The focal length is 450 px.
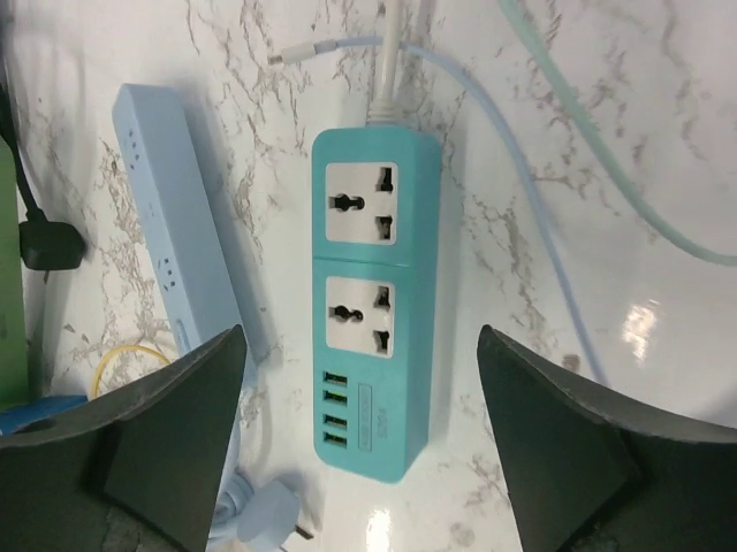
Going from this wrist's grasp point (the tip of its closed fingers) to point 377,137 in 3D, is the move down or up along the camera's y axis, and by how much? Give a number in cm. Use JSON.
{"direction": "up", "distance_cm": 7.7}

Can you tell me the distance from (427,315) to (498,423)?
81 millimetres

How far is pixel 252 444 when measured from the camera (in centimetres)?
28.3

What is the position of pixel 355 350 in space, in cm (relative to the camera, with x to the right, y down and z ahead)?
(-0.5, 3.3, 20.2)

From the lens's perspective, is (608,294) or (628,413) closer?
(628,413)

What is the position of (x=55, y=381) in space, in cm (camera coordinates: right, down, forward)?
(-25.9, 8.7, 37.1)

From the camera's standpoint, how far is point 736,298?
16.4 centimetres

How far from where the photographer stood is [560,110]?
18.0 centimetres

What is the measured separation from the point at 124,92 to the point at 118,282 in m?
0.140

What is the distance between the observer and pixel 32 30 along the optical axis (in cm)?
31.2

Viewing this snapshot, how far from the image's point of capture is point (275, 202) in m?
0.246

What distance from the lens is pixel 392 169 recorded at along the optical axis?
0.182m

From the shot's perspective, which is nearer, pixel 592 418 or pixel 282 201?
pixel 592 418

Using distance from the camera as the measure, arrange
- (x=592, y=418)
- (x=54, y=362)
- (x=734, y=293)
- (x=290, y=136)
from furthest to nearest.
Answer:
(x=54, y=362) > (x=290, y=136) > (x=734, y=293) > (x=592, y=418)

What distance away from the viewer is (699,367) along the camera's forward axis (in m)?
0.173

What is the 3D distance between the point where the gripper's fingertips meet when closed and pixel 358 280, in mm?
51

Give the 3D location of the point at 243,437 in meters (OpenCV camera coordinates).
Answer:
(-0.078, 0.102, 0.285)

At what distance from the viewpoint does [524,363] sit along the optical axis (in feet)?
0.357

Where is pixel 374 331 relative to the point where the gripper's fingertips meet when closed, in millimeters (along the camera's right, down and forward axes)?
(6, 3, 48)

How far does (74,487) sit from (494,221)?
0.573 feet

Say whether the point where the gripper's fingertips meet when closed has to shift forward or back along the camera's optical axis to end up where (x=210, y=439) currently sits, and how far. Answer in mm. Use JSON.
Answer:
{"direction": "back", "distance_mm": 32}

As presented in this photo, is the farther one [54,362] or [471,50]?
[54,362]

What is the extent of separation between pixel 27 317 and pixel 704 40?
47.4 cm

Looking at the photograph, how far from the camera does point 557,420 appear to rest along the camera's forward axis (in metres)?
0.089

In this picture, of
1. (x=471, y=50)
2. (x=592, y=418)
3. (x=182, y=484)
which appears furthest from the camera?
(x=471, y=50)

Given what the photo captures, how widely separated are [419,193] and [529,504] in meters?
0.118

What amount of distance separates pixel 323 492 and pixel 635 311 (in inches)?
7.66
